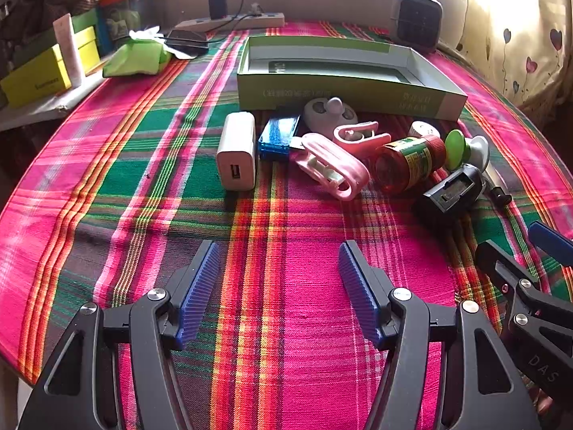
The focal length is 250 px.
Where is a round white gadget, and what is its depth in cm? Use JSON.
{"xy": [328, 111], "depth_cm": 18.2}
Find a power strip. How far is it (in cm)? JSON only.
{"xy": [234, 21], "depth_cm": 45.9}
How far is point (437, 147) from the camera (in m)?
0.143
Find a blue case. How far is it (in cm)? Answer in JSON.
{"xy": [279, 138], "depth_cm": 16.4}
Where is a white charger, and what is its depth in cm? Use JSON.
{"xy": [237, 156], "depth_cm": 13.3}
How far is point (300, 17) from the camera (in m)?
0.570
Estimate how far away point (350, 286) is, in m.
0.095
